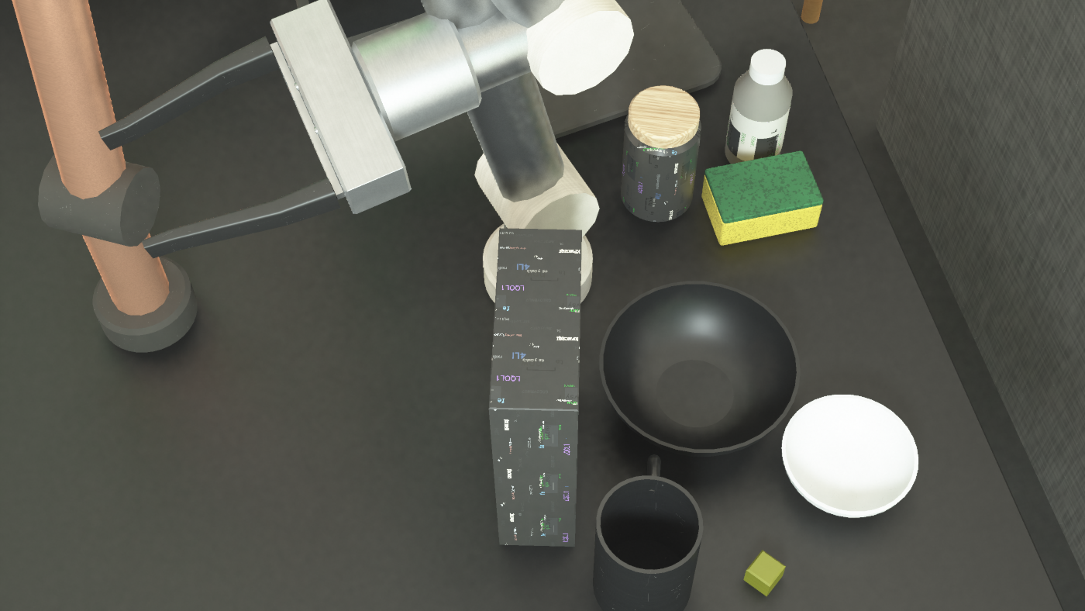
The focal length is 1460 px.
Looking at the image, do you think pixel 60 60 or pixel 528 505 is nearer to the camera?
pixel 60 60

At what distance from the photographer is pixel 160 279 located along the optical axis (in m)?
1.202

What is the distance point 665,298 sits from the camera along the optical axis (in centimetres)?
121.3

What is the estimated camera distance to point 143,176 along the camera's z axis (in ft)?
3.627

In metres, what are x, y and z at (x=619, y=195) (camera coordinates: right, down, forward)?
(0.070, -0.100, 1.323)

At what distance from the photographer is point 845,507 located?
44.98 inches

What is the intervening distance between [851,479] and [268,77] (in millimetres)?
671

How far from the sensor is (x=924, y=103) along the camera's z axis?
1964 mm

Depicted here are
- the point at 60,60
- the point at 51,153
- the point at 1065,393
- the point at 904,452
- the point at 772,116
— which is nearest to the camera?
the point at 60,60

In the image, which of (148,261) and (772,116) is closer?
(148,261)

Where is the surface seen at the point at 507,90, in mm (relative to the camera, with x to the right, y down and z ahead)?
(-24, -149, 1009)

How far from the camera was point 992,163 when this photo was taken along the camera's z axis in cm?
179.6

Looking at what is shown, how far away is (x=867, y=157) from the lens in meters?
2.126

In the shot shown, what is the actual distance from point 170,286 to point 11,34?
390 mm

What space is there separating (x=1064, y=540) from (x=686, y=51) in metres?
0.830

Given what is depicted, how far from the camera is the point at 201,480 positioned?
116.8 centimetres

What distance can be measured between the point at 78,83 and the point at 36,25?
0.054 metres
